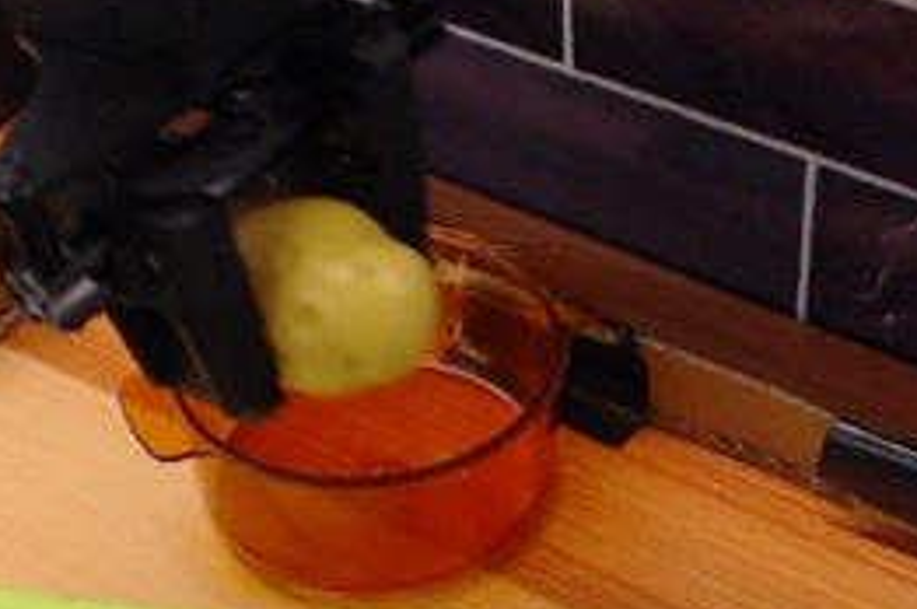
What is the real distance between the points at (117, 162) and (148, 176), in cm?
0.6
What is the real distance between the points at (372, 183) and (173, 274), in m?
0.054
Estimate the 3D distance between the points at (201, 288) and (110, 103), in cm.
3.3
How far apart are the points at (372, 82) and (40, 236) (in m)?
0.070
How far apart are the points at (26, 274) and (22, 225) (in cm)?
1.0
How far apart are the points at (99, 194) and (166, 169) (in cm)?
1.9
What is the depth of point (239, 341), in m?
0.372
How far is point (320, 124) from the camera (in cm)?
38.4
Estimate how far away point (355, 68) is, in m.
0.379
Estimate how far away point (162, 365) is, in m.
0.391
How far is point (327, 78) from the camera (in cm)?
38.1
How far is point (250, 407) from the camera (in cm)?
38.1
